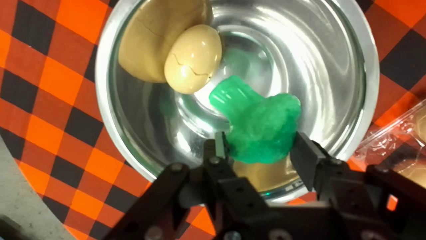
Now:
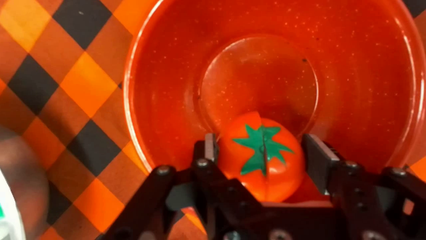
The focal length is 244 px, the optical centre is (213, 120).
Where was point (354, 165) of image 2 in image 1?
on the gripper
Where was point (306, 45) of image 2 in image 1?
out of view
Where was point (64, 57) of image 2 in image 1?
out of view
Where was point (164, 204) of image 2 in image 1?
on the gripper
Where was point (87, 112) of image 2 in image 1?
out of view
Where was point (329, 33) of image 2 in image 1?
out of view
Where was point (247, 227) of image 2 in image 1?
on the gripper
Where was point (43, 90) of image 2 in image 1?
out of view
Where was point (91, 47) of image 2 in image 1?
out of view
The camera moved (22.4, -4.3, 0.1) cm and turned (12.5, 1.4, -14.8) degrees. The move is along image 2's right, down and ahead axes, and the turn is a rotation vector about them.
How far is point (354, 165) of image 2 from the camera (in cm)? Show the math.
Match in image 1: it moves with the camera, so can't triangulate
Estimated depth ≈ 12.2 cm
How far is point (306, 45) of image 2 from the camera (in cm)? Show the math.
Match in image 1: out of view, so can't triangulate
Estimated depth ≈ 17.4 cm
